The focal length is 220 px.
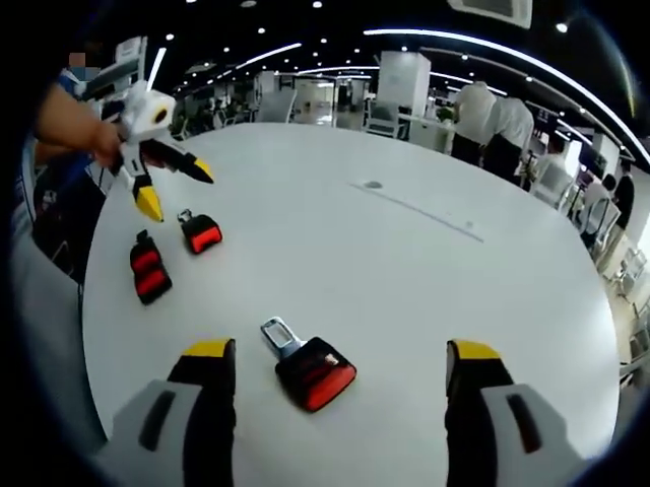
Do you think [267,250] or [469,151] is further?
[469,151]

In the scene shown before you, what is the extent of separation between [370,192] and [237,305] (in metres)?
0.331

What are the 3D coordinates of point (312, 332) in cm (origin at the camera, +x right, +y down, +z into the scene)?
(-2.0, 8.0, 19.1)

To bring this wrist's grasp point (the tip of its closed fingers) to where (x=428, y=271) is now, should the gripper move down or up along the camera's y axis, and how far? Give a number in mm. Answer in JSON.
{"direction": "up", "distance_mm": 32}

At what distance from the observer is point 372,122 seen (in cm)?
258.1

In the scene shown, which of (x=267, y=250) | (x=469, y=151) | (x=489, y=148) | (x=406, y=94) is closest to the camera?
(x=267, y=250)

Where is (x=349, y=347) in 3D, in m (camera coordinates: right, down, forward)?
(0.015, 0.091, 0.180)

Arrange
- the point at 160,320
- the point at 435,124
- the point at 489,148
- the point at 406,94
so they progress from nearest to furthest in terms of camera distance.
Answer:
the point at 160,320
the point at 489,148
the point at 435,124
the point at 406,94

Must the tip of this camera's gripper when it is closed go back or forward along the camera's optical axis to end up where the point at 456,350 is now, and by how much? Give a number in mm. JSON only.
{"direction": "back", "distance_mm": 40}

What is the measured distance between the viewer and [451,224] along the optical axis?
0.347 m

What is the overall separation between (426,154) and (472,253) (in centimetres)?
61.9

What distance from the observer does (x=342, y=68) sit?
475.5 centimetres

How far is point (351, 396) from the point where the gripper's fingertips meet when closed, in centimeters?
6.3

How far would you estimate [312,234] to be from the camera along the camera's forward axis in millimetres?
304

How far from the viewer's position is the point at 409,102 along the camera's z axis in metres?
3.843

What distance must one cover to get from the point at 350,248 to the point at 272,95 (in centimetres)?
173.1

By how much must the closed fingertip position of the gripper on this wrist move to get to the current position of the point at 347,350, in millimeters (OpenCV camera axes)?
(9, 31, 52)

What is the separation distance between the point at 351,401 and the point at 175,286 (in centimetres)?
24.1

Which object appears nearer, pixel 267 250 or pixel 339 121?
pixel 267 250

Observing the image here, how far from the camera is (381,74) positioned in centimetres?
383.8

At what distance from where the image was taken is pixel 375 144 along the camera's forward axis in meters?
0.789

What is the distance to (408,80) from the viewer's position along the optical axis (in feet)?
11.617

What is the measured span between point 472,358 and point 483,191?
0.624 metres

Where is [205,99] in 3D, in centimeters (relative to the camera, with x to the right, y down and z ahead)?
(-343.5, -399.6, 395.5)

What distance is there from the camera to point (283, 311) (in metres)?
0.206

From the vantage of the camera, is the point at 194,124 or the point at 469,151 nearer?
the point at 469,151

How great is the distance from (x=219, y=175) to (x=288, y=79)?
6546 mm
